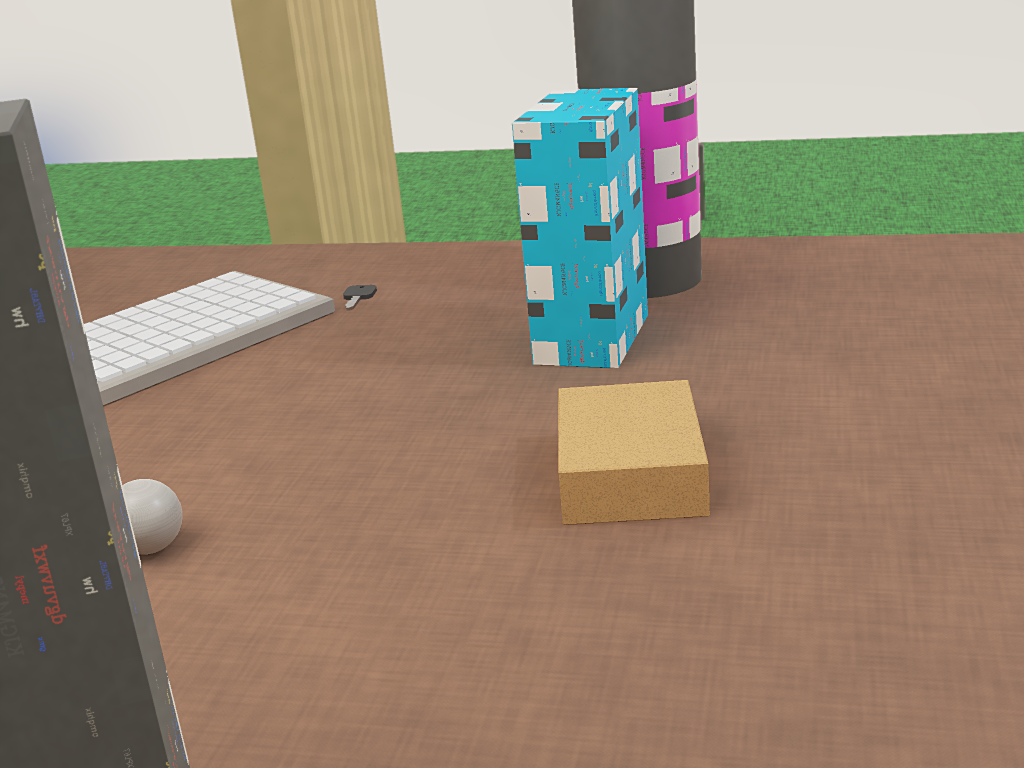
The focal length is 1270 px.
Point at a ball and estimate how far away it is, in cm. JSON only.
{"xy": [152, 514], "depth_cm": 65.3}
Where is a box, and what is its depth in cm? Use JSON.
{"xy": [631, 453], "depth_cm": 66.2}
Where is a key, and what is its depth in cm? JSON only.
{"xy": [358, 294], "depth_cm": 101.6}
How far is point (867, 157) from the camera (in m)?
4.660
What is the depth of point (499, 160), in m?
5.104
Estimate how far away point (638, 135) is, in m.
0.870
